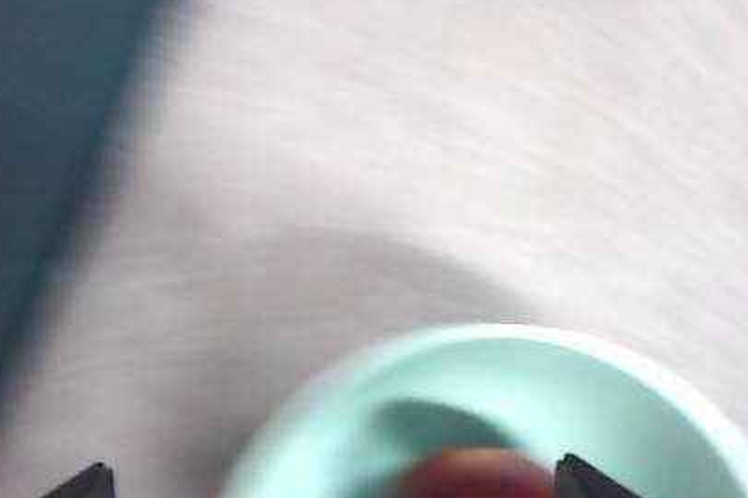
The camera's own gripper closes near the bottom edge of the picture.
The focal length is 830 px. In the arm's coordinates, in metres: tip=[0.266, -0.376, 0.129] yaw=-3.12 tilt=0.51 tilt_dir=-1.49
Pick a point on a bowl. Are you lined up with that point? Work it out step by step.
Bowl: pixel (347, 438)
Spot straight below the gripper: (356, 448)
Gap right in the picture ≈ -0.002 m
Gap up in the picture ≈ 0.003 m
Picture right, in the arm's axes = (cos(yaw), sin(yaw)) = (cos(-3.12), sin(-3.12)) = (-1.000, -0.022)
Picture up, in the arm's axes = (-sin(yaw), cos(yaw)) = (0.022, -1.000)
Move = gap right × picture right + gap up × picture up = -0.002 × (-1.000, -0.022) + 0.003 × (0.022, -1.000) = (0.002, -0.003) m
New position = tip + move = (0.266, -0.376) + (0.002, -0.003) = (0.268, -0.379) m
Distance to move = √(0.002² + (-0.003)²) = 0.004 m
Lined up (within 0.02 m)? 0.004 < 0.02, so yes
